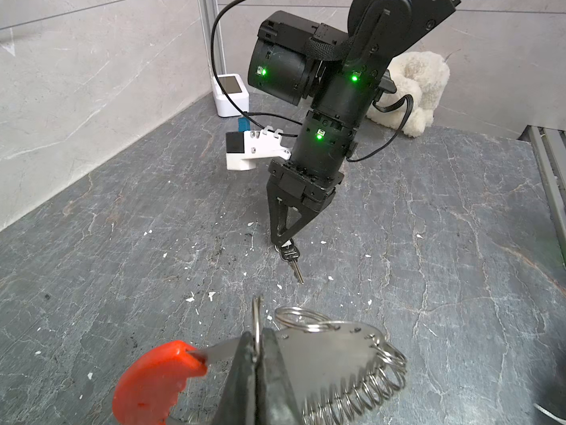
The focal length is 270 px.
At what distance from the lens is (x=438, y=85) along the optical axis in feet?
1.68

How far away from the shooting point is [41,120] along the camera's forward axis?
40.6cm

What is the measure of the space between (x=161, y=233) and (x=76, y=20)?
38.3 centimetres

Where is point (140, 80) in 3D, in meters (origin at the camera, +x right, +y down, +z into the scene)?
(-0.317, -0.273, 0.552)

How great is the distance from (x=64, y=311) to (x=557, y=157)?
767mm

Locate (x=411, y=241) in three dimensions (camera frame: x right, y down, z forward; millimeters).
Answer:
(166, 35, 373)

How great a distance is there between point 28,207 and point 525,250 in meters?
0.74

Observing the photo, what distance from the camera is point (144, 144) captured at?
0.55 m

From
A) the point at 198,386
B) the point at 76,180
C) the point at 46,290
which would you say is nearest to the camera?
the point at 198,386

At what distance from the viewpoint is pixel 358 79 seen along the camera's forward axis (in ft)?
0.80

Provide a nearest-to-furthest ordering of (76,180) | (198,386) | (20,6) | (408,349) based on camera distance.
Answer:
(198,386) → (408,349) → (20,6) → (76,180)

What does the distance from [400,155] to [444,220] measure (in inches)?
5.99

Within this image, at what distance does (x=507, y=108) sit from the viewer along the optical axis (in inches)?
22.35

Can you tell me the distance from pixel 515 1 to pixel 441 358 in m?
0.56

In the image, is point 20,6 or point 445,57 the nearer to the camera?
point 20,6

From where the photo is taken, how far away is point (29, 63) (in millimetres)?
374

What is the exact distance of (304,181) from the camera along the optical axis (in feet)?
0.90

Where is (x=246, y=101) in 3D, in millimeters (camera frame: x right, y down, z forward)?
(-88, -243, 608)

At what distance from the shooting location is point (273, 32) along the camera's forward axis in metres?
0.24

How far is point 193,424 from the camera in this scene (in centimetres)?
23.0

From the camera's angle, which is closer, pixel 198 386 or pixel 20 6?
pixel 198 386

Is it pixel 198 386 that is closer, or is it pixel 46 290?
pixel 198 386

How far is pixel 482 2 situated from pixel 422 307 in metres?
0.51
